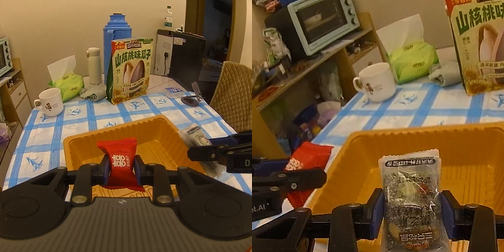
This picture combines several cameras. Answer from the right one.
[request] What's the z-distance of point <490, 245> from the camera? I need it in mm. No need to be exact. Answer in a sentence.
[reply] From the lens, point <490, 245> is about 60 mm away.
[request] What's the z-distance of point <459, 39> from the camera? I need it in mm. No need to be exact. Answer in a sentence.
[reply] From the lens, point <459, 39> is about 441 mm away.
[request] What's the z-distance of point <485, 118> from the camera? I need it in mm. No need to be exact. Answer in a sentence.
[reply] From the lens, point <485, 118> is about 438 mm away.
